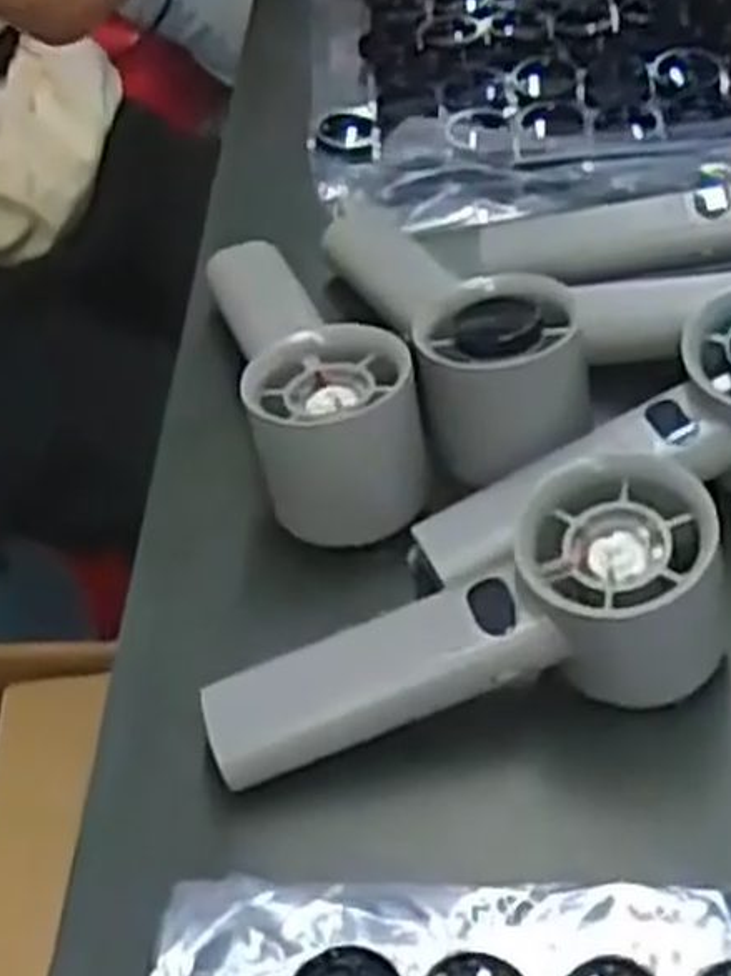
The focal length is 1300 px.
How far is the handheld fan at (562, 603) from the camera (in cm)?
39.0
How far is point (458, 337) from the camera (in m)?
0.467
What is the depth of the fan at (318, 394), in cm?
47.6
